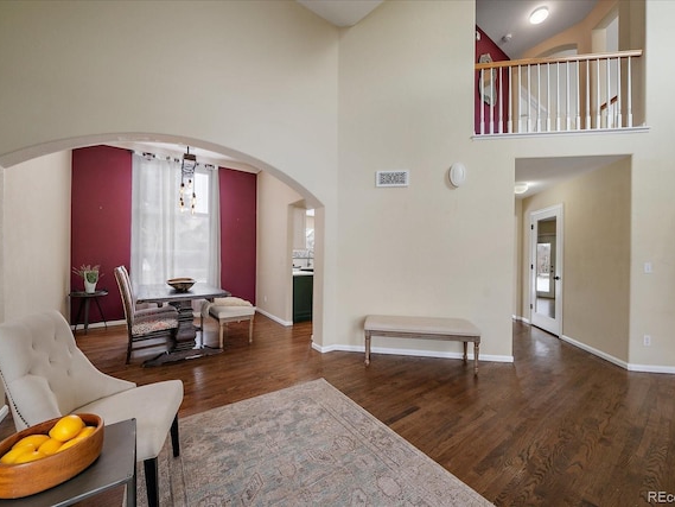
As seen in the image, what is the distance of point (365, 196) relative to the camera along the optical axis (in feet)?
11.9

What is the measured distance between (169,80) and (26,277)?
8.01 ft

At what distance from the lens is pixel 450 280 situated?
3361 millimetres

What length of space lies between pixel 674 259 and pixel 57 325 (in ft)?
17.7

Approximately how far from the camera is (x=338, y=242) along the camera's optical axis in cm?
369

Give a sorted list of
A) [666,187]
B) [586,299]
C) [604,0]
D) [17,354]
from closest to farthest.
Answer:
[17,354] < [666,187] < [586,299] < [604,0]

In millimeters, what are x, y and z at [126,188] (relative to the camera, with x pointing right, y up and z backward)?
(-3622, 1125, -4860)

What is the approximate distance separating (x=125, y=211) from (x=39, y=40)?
3.14 m

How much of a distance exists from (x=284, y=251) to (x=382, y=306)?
222 centimetres

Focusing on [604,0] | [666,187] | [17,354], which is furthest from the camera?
[604,0]

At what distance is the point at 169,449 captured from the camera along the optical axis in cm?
181

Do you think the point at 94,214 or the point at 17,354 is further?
the point at 94,214

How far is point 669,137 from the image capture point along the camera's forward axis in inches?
112

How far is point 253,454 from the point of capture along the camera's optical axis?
1.76 metres

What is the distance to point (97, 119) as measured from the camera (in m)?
2.33

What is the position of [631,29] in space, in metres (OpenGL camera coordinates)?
(3.59, 2.73, -3.24)

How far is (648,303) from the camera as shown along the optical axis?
2897 millimetres

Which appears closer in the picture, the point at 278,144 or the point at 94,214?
the point at 278,144

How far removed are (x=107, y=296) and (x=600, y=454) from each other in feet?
20.8

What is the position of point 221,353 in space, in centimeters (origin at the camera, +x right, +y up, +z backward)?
(-146, -126, -353)

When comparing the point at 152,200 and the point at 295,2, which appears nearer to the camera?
the point at 295,2

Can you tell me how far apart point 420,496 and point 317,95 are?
3.97m

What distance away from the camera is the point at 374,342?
3551 millimetres
